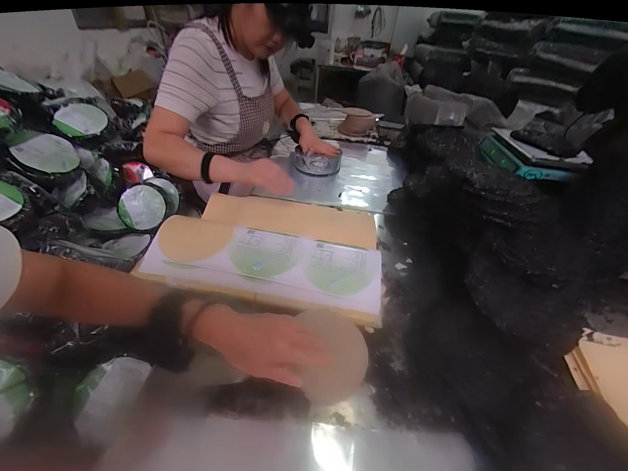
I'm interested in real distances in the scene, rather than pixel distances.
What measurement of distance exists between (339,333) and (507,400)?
10.44 inches

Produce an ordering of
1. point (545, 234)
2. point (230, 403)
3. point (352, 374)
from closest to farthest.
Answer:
point (230, 403) < point (352, 374) < point (545, 234)

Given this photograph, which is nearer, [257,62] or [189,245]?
[189,245]

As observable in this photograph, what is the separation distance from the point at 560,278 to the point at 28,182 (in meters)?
1.234

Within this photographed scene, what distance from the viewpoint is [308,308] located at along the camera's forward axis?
1.690 feet

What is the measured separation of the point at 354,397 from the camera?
0.424m

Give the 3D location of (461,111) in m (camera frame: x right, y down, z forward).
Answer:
(0.616, -0.520, 1.121)

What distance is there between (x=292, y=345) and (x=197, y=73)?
0.702 metres

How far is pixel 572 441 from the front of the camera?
1.115ft

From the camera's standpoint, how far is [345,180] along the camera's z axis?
100.2cm

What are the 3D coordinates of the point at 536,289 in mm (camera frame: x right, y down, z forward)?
(401, 97, 484)

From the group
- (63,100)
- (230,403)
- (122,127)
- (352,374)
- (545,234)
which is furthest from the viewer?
(122,127)

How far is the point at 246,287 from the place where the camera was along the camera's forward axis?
1.726 feet

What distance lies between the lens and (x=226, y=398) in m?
0.407

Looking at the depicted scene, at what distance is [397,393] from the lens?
43.5 centimetres

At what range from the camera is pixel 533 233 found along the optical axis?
0.515 metres

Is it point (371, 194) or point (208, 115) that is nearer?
point (208, 115)

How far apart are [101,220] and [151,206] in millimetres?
171

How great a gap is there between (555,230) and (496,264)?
0.484 feet

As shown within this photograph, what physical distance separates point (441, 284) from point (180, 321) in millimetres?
499

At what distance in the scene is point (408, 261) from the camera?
2.218 ft

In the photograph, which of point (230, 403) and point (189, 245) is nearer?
point (230, 403)

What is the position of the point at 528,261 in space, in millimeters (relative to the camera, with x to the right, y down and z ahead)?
(387, 48, 485)
